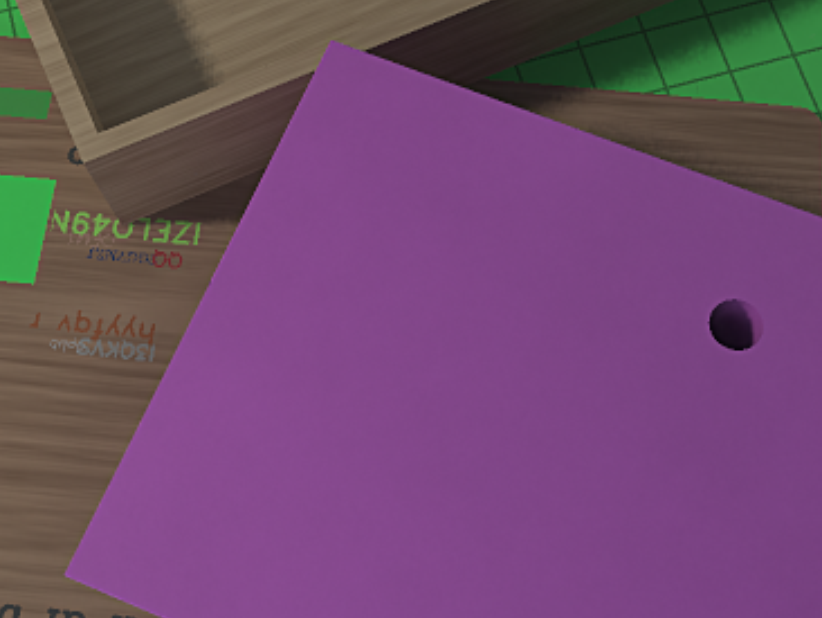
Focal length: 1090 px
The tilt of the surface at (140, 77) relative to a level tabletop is 0°.
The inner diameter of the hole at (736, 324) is 1.6 centimeters.
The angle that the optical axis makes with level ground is 70°.
